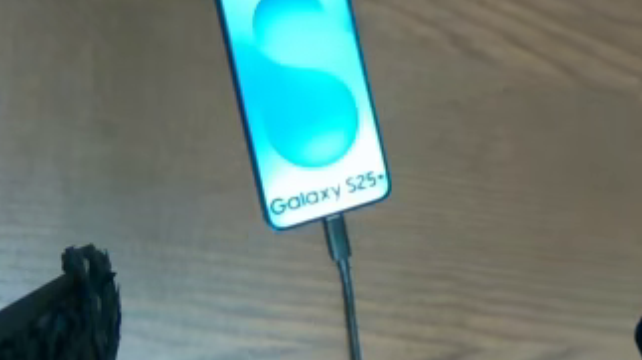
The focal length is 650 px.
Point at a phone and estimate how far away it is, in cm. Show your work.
Pixel: (311, 126)
Edge pixels: (235, 88), (363, 60)
Apparent span = √((363 - 235)² + (88 - 60)²) = 131 px
Physical span ≈ 7.5 cm
Distance from the camera = focal length × physical span / apparent span = 650 × 7.5 / 131 = 37.2 cm
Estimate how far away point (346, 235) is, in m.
0.367
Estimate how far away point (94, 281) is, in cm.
9.5
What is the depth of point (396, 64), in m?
0.392
